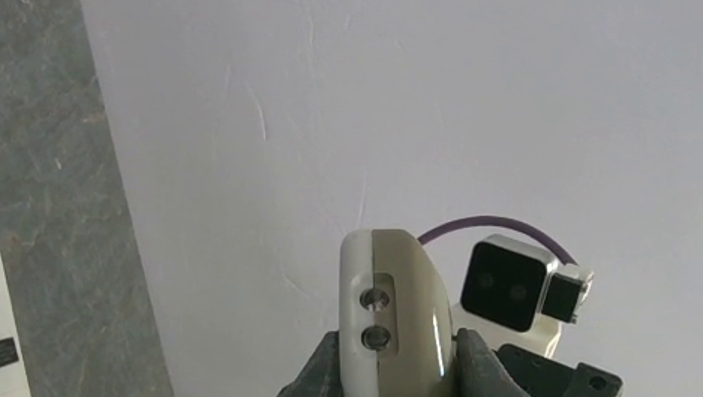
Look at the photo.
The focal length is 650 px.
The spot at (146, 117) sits 79.6 centimetres from the camera.
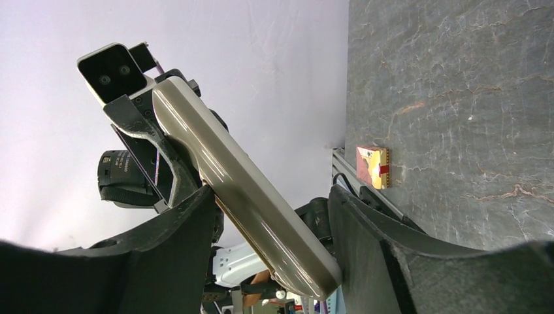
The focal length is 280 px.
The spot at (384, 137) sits 46.8 centimetres from the camera.
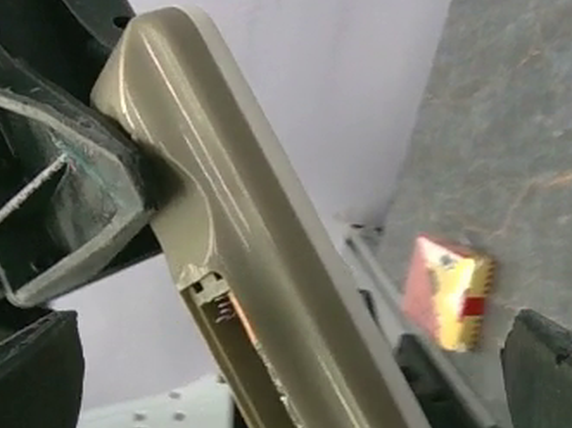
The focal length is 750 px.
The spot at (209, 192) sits 15.2 centimetres from the camera.
